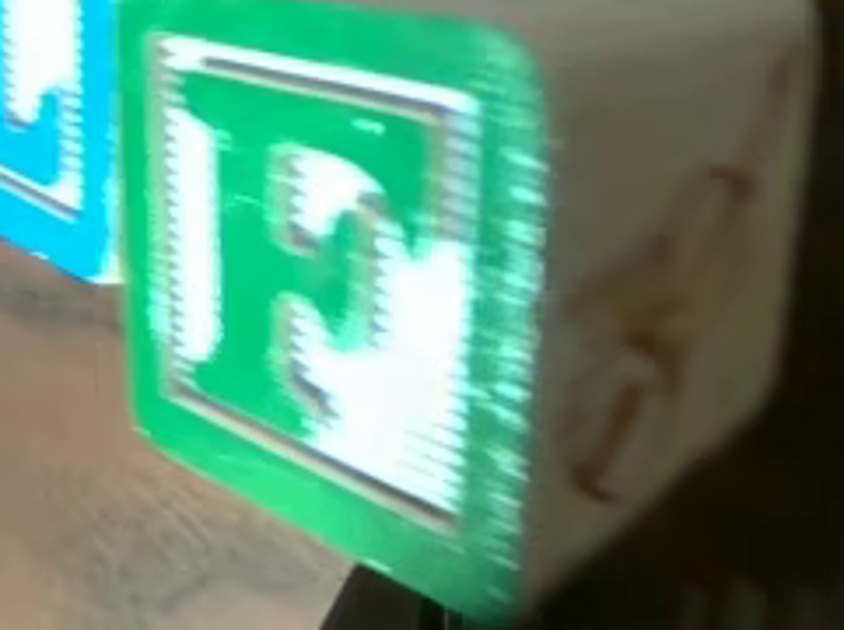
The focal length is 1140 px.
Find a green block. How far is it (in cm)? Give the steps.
Position in the image: (334, 127)
Edge pixels: (332, 1), (332, 544)
Size in the image = 544 - 1 = 543 px
Actual size ≈ 2.9 cm
Depth = focal length * actual size / size in the image = 1140 * 2.9 / 543 = 6.1 cm
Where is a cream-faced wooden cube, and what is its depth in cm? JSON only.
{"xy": [467, 138], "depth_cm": 5.1}
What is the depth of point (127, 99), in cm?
6.5
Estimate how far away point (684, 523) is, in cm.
8.4
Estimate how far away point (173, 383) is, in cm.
6.8
